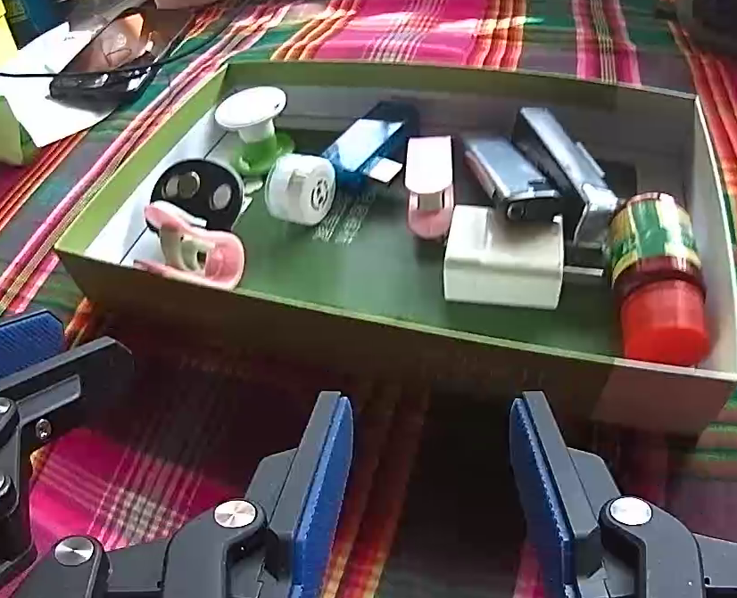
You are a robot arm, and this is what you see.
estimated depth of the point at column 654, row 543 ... 6.7 cm
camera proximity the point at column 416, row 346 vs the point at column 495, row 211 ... the point at column 416, row 346
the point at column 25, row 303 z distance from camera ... 23.3 cm
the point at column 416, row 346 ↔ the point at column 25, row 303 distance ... 20.0 cm
